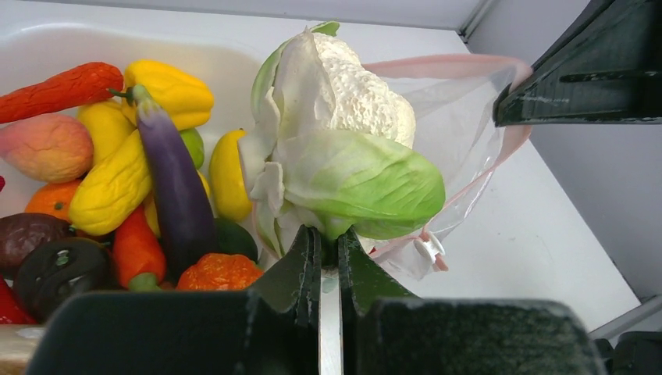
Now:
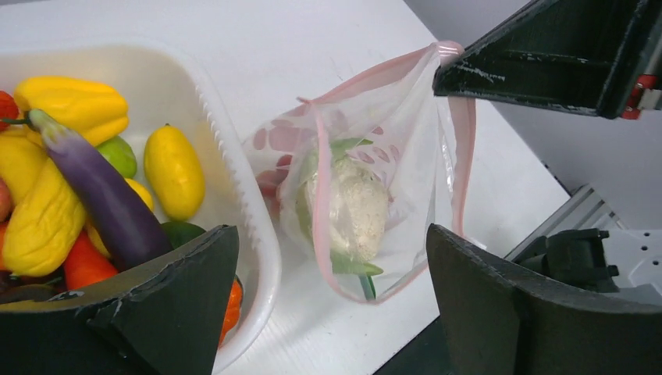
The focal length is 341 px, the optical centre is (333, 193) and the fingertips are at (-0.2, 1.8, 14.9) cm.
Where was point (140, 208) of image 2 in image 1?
[201, 196]
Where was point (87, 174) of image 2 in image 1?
[165, 150]
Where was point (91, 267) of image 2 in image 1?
[140, 239]
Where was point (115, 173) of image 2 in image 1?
[188, 156]
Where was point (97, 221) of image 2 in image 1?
[159, 196]
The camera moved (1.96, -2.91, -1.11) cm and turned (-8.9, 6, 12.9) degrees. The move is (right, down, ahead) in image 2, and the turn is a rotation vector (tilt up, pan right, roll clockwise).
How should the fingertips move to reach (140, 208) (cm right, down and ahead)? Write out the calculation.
Same point in image 1: (201, 196)
Lens distortion: small
Without the rotation = (201, 196) rotated by (8.9, -6, -12.9) degrees = (156, 177)
Disparity in y = 177 - 208 = -31 px
Pixels from centre = 177 - 193 = -16 px
Depth = (focal length * move down - pixels from centre * move ahead) / disparity = (341 * (-2.91) - (-16) * (-1.11)) / (-31) = (-992.31 - 17.76) / (-31) = -1010.07 / (-31) = 32.6 cm
Right of the camera = (x - centre x) * depth / focal length = (140 - 333) * 32.6 / 341 = -18.5 cm
Down from the camera = (y - centre y) * depth / focal length = (208 - 193) * 32.6 / 341 = 1.4 cm
Offset = (right, down, depth) - fingertips = (-18.5, 1.4, 32.6) - (-0.2, 1.8, 14.9) = (-18.3, -0.4, 17.7) cm
Between the fingers? no
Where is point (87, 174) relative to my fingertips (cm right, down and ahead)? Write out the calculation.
Same point in image 1: (165, 150)
Lens distortion: small
Without the rotation = (165, 150) rotated by (8.9, -6, -12.9) degrees = (101, 138)
Disparity in y = 138 - 174 = -36 px
Pixels from centre = 138 - 193 = -55 px
Depth = (focal length * move down - pixels from centre * move ahead) / disparity = (341 * (-2.91) - (-55) * (-1.11)) / (-36) = (-992.31 - 61.05) / (-36) = -1053.36 / (-36) = 29.3 cm
Right of the camera: about -21.3 cm
Down from the camera: about -1.7 cm
Offset = (right, down, depth) - fingertips = (-21.3, -1.7, 29.3) - (-0.2, 1.8, 14.9) = (-21.1, -3.5, 14.4) cm
Between the fingers? no
